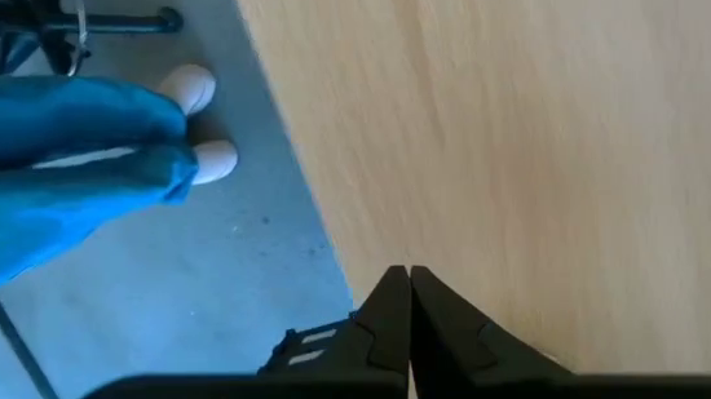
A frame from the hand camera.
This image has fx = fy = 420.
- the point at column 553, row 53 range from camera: 12.2 centimetres.
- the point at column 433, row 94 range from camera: 13.3 centimetres.
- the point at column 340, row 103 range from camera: 14.1 centimetres.
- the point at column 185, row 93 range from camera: 106.3 centimetres.
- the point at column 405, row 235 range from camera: 14.7 centimetres.
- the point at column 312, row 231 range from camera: 120.8 centimetres.
